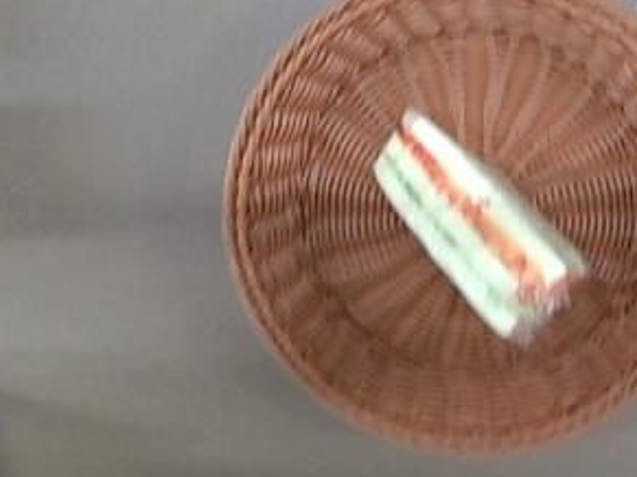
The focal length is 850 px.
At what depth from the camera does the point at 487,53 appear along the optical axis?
503 millimetres

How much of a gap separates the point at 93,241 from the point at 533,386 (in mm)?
305

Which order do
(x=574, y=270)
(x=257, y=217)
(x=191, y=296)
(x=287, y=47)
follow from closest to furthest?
(x=574, y=270), (x=287, y=47), (x=257, y=217), (x=191, y=296)

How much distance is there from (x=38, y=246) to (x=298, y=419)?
0.682 feet

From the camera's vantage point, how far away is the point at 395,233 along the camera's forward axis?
0.540 m

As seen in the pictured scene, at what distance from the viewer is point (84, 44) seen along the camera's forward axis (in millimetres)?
567

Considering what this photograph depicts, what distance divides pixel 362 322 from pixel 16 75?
0.269m

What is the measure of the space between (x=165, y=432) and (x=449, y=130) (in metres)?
0.293

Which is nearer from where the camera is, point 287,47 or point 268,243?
point 287,47

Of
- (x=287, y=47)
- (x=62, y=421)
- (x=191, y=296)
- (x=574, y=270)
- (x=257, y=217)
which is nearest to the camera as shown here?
(x=574, y=270)

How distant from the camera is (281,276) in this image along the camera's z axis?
21.14 inches

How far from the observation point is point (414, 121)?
0.495 m

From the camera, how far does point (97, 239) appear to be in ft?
1.953

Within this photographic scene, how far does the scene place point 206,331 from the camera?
59.6 cm

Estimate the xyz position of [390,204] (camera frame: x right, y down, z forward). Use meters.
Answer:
(0.046, -0.021, 0.532)

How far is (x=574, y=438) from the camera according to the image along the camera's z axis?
56.4cm

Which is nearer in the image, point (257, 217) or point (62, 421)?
point (257, 217)

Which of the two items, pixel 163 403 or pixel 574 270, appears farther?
pixel 163 403

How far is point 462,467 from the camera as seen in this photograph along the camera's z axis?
1.916 feet

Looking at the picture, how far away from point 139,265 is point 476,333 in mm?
229

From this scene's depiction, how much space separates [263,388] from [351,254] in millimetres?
119

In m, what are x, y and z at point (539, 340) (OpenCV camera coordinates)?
(0.144, 0.066, 0.537)

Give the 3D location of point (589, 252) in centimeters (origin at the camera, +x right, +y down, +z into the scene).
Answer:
(17.2, 0.9, 51.9)
